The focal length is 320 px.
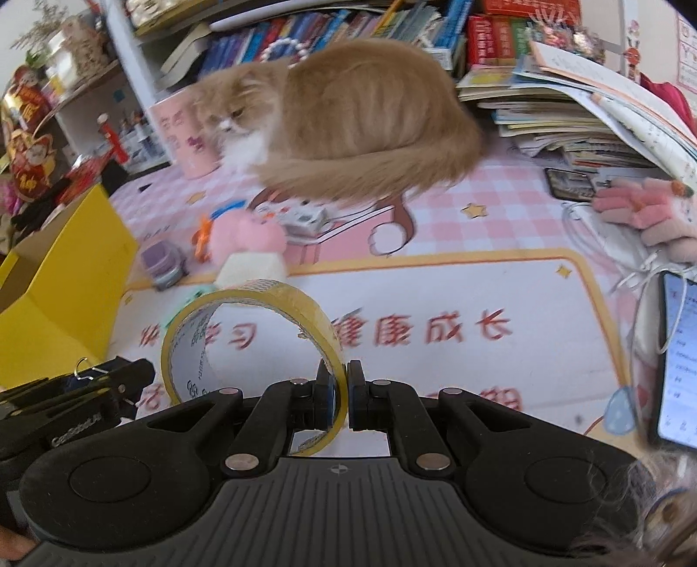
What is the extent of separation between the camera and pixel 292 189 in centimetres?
38.9

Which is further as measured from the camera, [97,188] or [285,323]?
[97,188]

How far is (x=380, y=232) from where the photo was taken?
1.017 ft

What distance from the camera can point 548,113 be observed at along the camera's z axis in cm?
29.7

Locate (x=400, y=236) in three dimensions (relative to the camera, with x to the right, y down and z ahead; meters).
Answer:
(0.061, -0.051, 0.300)

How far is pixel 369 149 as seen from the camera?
349mm

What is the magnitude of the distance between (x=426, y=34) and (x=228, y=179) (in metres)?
0.440

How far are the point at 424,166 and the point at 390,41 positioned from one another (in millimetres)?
185

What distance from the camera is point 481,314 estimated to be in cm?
22.6

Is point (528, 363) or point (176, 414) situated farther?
point (528, 363)

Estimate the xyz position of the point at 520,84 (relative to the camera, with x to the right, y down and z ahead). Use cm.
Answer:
(20.8, -23.1, 26.9)

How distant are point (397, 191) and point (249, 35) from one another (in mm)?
471

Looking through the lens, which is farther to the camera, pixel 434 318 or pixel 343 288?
pixel 343 288

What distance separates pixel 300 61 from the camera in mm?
387

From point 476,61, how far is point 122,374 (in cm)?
66.8

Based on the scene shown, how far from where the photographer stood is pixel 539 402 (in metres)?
0.171

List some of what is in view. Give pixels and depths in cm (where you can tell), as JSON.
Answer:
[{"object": "phone", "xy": [680, 362]}, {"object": "yellow tape roll", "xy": [257, 350], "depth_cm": 24.9}]

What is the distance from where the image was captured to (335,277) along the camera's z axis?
283 mm
